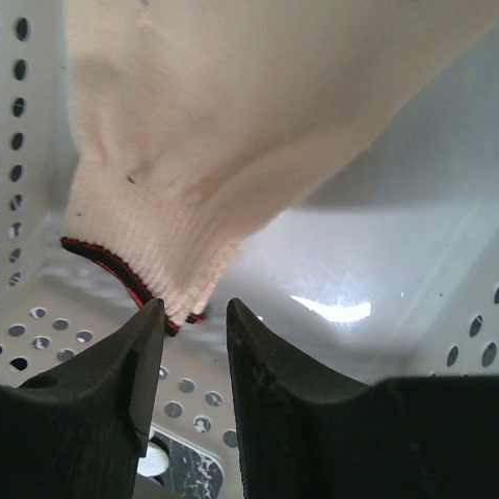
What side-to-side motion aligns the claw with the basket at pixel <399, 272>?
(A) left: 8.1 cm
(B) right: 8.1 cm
B

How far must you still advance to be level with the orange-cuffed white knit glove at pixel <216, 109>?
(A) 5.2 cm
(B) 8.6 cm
A

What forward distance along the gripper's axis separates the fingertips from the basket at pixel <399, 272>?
1.8 cm.

